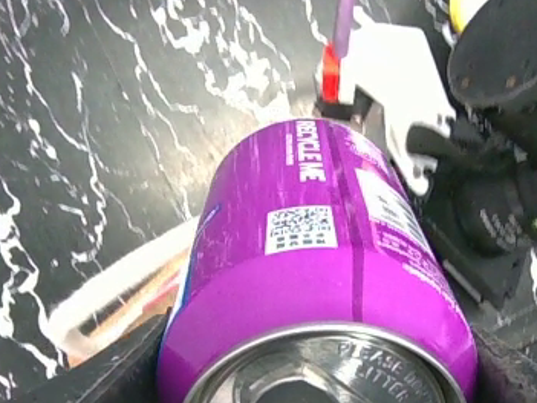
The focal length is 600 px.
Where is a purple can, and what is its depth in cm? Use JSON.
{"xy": [318, 356], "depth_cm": 10.5}
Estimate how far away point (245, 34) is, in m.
0.464
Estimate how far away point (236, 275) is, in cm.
11.4
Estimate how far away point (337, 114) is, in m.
0.279
